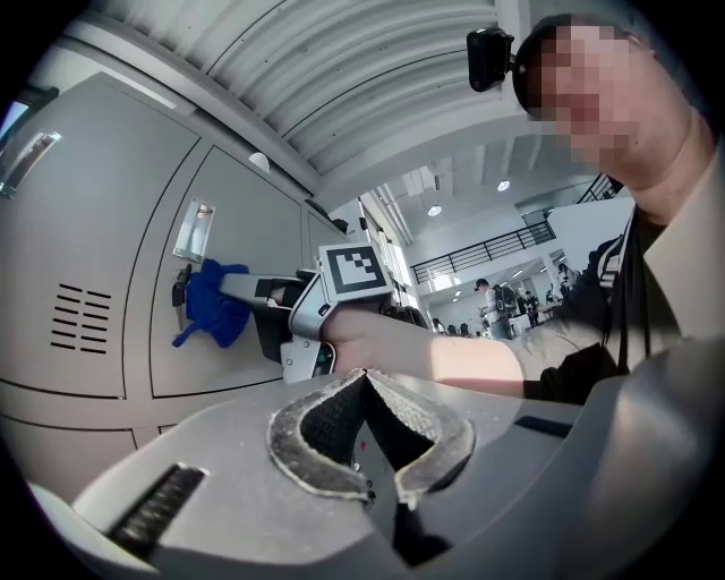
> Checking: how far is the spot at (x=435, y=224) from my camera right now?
The camera is 560.6 cm from the spot at (x=435, y=224).
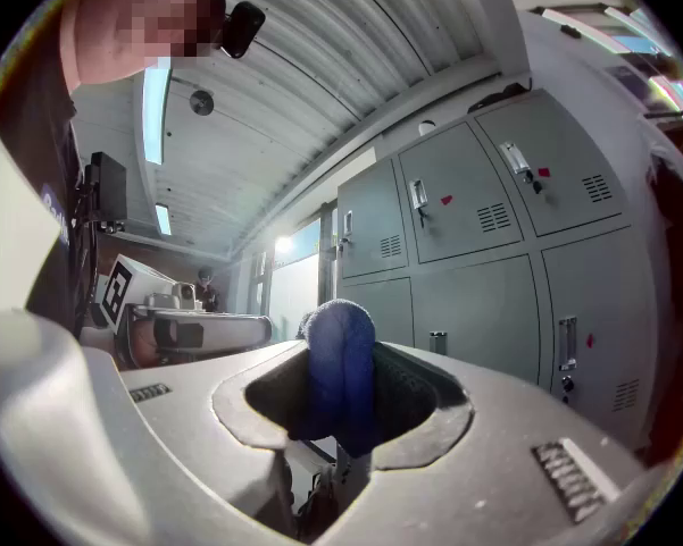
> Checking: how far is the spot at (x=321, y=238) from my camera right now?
The camera is 210.2 cm from the spot at (x=321, y=238).
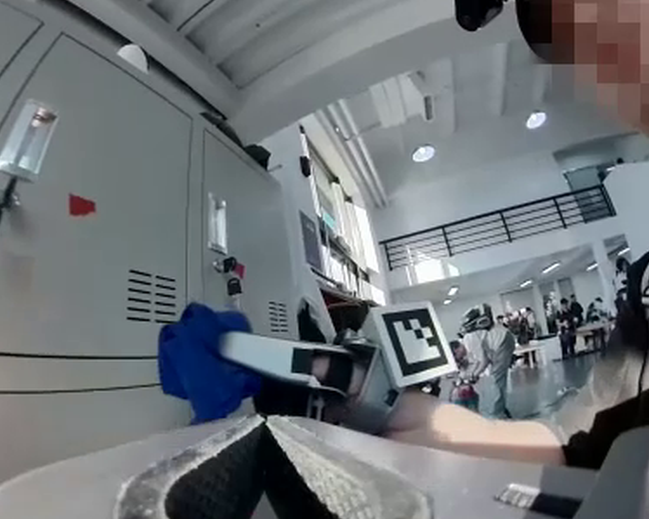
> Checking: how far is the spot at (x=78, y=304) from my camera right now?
The camera is 17.8 cm from the spot at (x=78, y=304).
